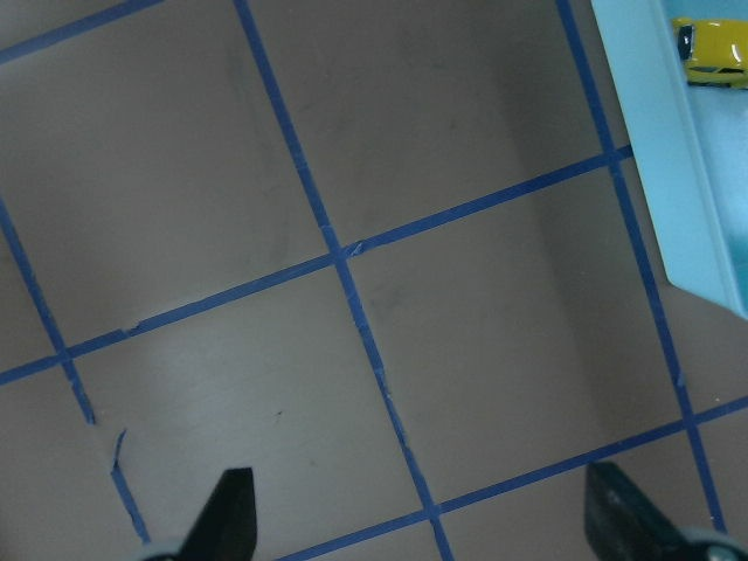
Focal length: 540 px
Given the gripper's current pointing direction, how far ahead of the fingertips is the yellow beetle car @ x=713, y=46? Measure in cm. approx. 25.6 cm
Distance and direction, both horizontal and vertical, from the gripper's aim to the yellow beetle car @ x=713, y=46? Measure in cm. right 23.2 cm, then up 20.1 cm
